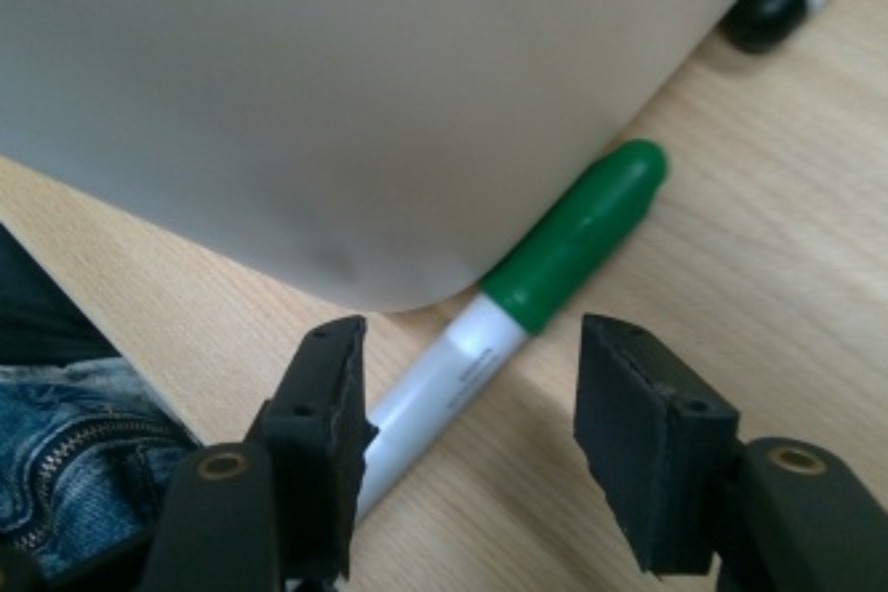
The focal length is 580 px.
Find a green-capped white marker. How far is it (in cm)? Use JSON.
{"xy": [564, 249], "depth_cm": 11.7}
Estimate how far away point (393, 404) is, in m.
0.121
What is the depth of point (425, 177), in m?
0.086
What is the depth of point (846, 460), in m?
0.111
